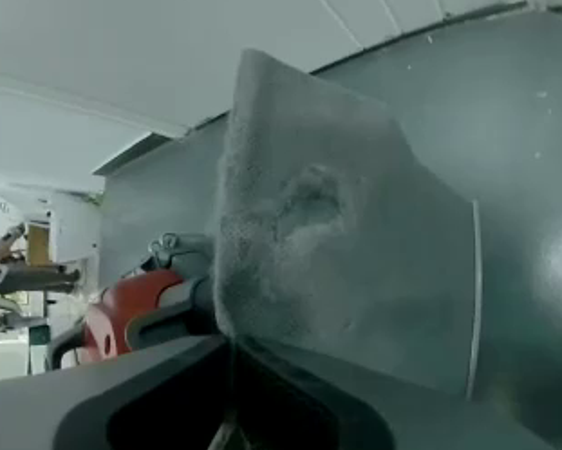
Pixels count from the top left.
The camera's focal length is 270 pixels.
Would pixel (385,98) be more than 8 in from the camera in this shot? yes
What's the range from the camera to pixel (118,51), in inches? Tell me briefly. Estimated at 16.3 in.
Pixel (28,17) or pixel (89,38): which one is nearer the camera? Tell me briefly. pixel (28,17)
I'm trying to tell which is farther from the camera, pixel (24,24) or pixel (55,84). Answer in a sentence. My answer is pixel (55,84).
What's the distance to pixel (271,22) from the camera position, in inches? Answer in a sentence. Pixel (271,22) sits about 15.8 in away.
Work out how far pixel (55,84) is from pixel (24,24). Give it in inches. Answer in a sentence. That's roughly 8.6 in.
